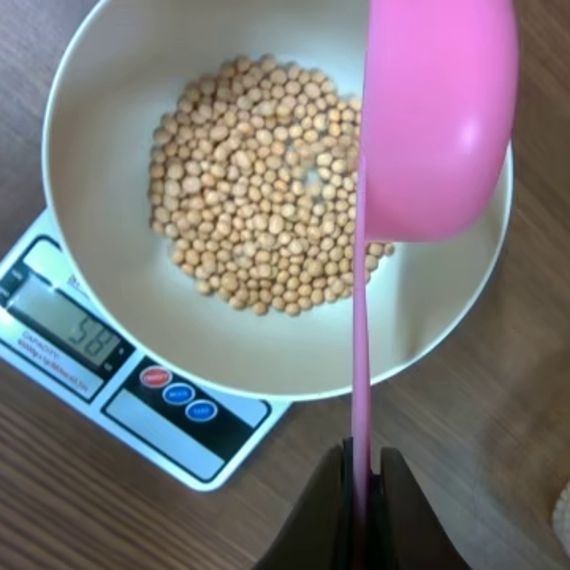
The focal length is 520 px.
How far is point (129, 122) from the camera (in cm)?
20.9
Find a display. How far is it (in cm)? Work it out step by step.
Position in the image: (40, 301)
Opposite edges: (20, 289), (110, 354)
Size in pixels = √((110 − 20)² + (354 − 289)²) = 111 px
Real size ≈ 5.1 cm
Distance = focal length × real size ÷ size in pixels = 520 × 5.1 ÷ 111 = 23.9 cm
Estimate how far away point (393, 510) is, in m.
0.068
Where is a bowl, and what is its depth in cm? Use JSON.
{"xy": [149, 41], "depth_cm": 19.5}
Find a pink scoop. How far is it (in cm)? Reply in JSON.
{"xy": [440, 54], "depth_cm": 10.7}
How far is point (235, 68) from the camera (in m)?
0.226
